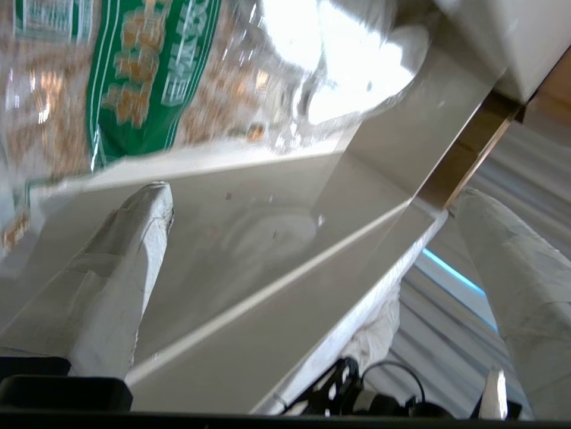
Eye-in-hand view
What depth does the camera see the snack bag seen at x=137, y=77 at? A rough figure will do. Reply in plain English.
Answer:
From the viewpoint of this photo, the snack bag seen at x=137, y=77 is 22 centimeters away.
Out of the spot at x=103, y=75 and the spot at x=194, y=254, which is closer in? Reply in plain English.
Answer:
From the camera's viewpoint, the closer of the spot at x=103, y=75 and the spot at x=194, y=254 is the spot at x=103, y=75.
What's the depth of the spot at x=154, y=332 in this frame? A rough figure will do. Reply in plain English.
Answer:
In this image, the depth of the spot at x=154, y=332 is roughly 23 centimeters.
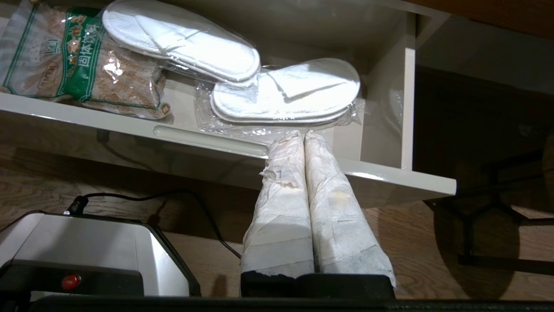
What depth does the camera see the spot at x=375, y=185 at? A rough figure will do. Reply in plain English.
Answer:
From the viewpoint of this photo, the spot at x=375, y=185 is 34 centimeters away.
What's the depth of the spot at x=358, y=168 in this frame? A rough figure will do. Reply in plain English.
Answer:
In this image, the depth of the spot at x=358, y=168 is roughly 31 centimeters.
